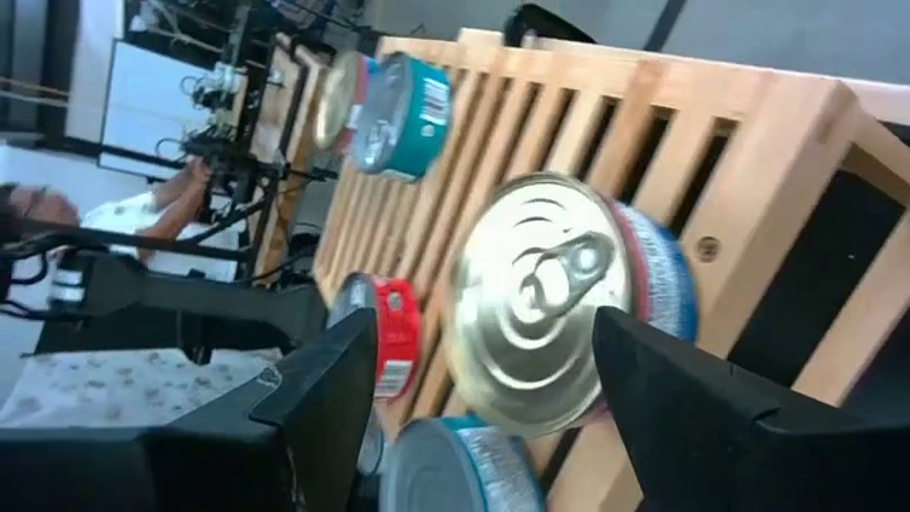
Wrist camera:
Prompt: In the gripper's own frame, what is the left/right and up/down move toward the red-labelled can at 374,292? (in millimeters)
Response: 59 mm to the left; 65 mm down

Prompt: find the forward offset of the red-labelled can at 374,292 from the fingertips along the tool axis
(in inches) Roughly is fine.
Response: ~6 in

